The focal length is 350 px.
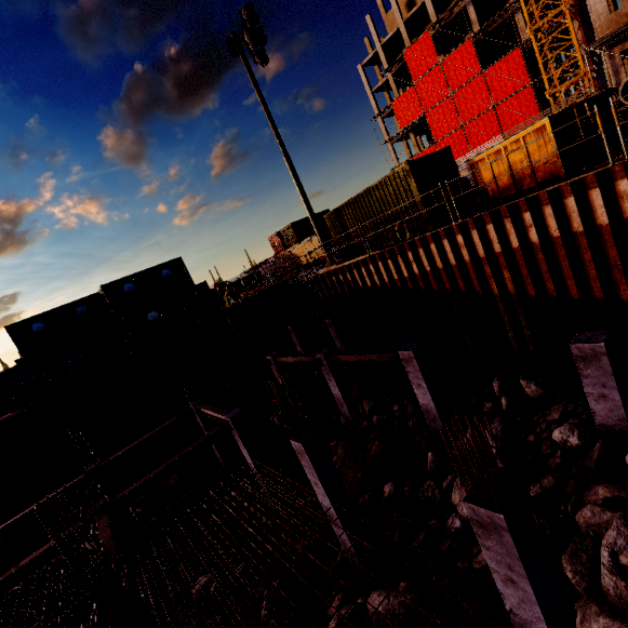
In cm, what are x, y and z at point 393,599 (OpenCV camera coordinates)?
(183, 653, 781)

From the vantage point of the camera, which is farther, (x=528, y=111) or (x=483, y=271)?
(x=528, y=111)

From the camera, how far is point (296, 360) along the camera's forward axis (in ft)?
59.7

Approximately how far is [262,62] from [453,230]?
12838 mm

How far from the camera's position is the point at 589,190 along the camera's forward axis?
8.65 m

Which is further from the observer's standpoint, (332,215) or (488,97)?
(488,97)

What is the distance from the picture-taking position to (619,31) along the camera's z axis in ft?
51.7

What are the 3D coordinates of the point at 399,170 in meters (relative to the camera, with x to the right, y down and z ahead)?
(3.17, -5.31, 13.09)

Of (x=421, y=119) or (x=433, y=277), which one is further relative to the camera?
(x=421, y=119)

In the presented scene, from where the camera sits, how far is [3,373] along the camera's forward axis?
59.7 feet

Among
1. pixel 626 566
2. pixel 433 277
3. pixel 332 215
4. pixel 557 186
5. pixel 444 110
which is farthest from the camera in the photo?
pixel 444 110

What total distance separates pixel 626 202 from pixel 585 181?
0.99 m

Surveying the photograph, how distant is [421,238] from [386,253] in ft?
5.35

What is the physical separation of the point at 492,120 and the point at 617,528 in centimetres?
4784

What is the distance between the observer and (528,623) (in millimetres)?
5266

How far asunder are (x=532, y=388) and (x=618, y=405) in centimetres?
298

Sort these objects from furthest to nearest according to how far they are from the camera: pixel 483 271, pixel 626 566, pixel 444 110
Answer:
pixel 444 110
pixel 483 271
pixel 626 566

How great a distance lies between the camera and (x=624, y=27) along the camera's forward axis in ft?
51.2

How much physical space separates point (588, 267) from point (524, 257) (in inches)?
58.7

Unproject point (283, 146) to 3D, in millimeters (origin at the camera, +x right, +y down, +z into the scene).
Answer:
(-1432, -7908, 16535)

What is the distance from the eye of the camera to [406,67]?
168 feet

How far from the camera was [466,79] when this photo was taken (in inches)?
1678

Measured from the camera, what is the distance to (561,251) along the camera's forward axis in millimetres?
9512
